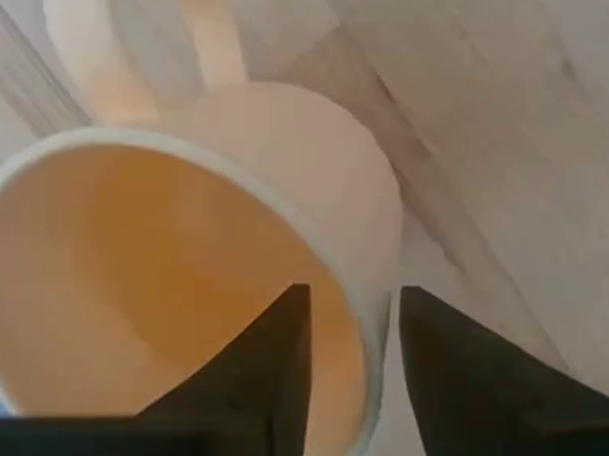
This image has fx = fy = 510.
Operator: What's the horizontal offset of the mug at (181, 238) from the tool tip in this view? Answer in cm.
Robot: Left: 5 centimeters.
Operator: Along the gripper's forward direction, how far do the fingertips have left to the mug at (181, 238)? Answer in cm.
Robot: 6 centimeters.
